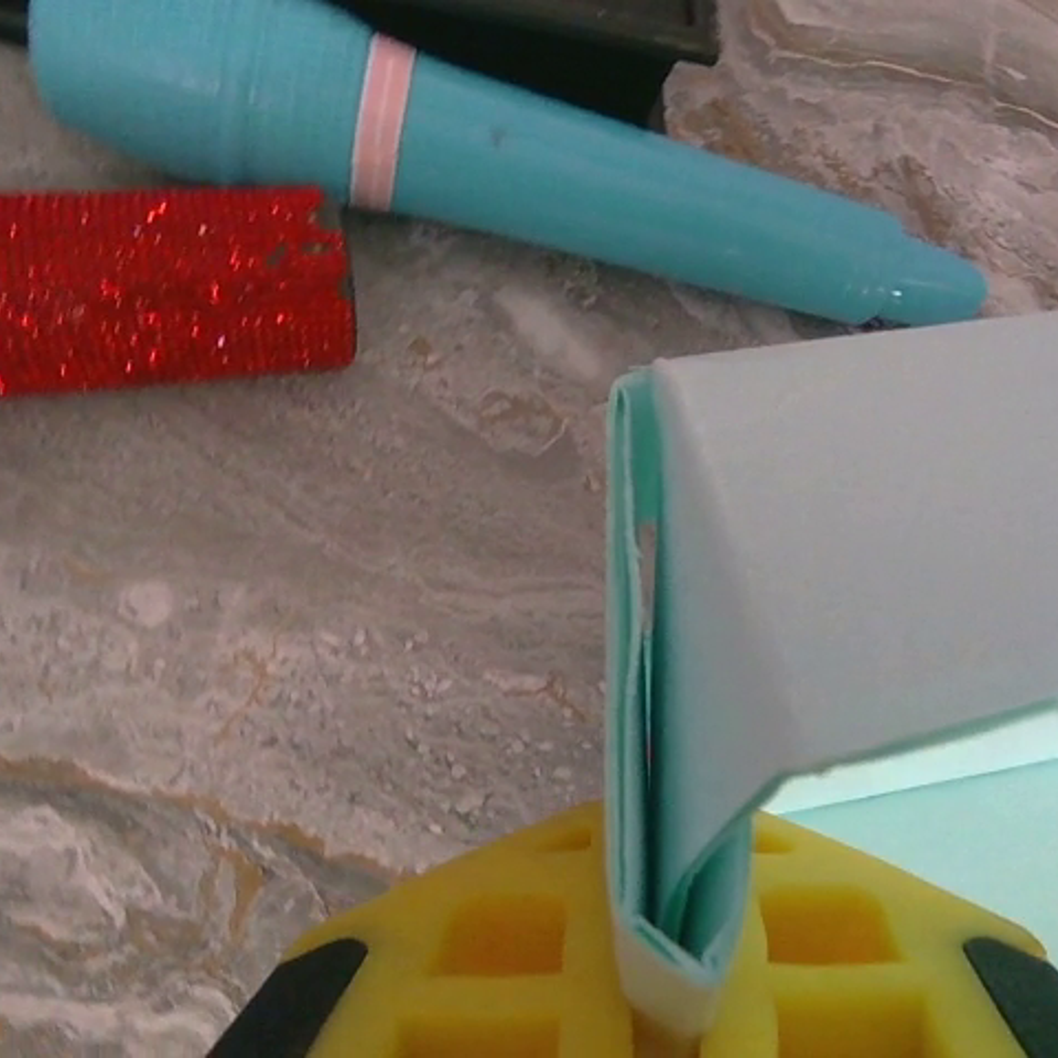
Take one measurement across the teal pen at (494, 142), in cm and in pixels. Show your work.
Physical size: about 20.2 cm
Opposite edges: (30, 40), (904, 232)
Size in pixels = sqrt((904 - 30)^2 + (232 - 40)^2) = 895 px
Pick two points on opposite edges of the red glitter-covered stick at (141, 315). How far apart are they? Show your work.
Physical size: about 3.7 cm
Opposite edges: (140, 193), (143, 384)
Size in pixels = sqrt((143 - 140)^2 + (384 - 193)^2) = 191 px
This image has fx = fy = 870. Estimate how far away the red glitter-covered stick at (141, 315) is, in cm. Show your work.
Distance from the camera = focal length * physical size / size in pixels = 870 * 3.7 / 191 = 16.9 cm
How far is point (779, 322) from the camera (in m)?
0.25
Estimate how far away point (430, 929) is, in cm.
6.5
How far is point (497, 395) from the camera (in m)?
0.22
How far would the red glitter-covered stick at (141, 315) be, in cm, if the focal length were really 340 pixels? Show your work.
Distance from the camera = focal length * physical size / size in pixels = 340 * 3.7 / 191 = 6.6 cm
